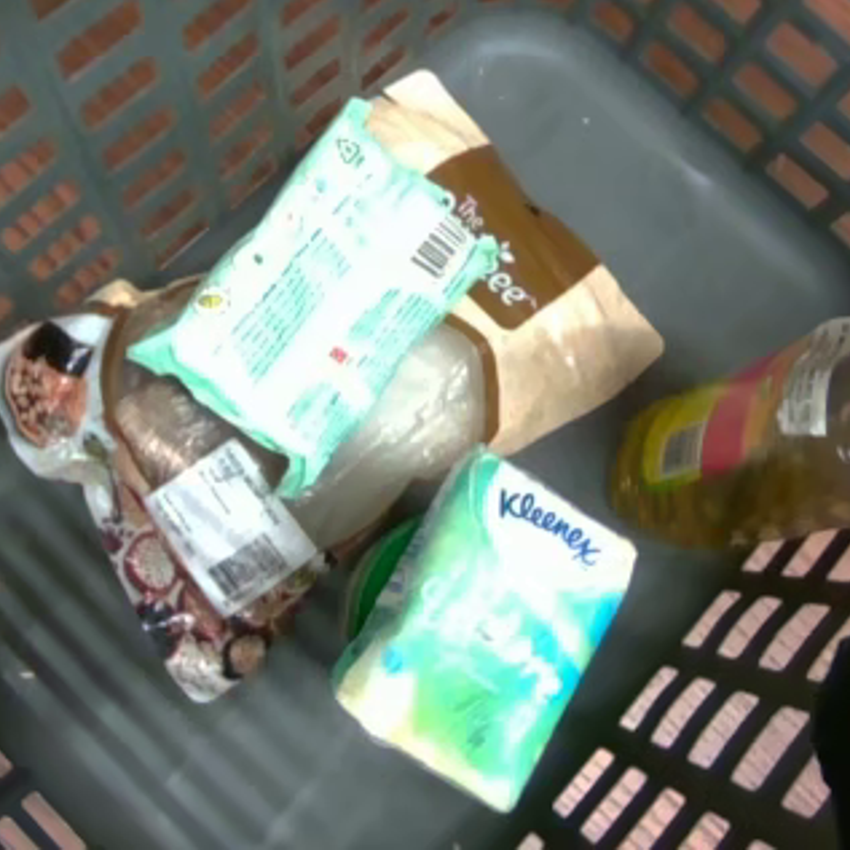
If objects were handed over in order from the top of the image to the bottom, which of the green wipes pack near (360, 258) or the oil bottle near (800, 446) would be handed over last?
The oil bottle.
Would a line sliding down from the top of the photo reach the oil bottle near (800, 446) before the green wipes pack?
No.
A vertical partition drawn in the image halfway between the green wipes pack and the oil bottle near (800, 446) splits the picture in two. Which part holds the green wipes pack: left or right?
Left.
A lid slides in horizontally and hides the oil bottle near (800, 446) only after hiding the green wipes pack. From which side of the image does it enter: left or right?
Left.
